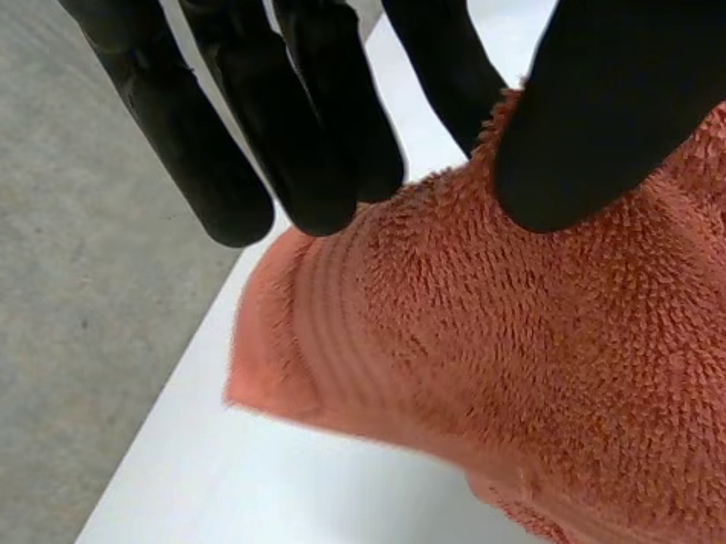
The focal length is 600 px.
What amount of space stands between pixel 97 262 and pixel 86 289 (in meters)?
0.03

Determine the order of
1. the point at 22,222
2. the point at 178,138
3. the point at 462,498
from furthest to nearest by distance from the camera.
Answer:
1. the point at 22,222
2. the point at 462,498
3. the point at 178,138

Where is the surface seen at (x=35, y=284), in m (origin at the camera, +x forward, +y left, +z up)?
(0.548, 0.291, -0.011)

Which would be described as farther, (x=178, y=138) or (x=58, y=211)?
(x=58, y=211)

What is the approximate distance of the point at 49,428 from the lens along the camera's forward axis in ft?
1.84

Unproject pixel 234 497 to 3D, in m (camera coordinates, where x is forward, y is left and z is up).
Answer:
(0.481, 0.099, -0.175)

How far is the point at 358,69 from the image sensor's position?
13.5 centimetres

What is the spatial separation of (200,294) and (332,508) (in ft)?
1.00

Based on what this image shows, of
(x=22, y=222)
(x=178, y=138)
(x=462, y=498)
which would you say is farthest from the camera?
(x=22, y=222)

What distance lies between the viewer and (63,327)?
0.56 metres

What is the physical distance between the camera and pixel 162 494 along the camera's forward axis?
0.53 m

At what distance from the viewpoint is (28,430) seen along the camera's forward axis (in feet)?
1.81

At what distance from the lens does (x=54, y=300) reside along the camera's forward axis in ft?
1.83

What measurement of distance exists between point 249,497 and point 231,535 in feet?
0.09

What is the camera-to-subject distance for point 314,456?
45.4cm

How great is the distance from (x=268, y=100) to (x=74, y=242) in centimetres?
50.5

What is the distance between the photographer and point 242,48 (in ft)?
0.40

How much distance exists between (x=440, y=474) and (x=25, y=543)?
1.318 ft

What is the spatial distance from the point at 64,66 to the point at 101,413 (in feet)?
1.06

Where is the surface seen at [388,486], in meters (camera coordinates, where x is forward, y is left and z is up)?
(0.403, -0.018, -0.142)

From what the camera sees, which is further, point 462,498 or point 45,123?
point 45,123

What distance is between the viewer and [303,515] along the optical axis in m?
0.43
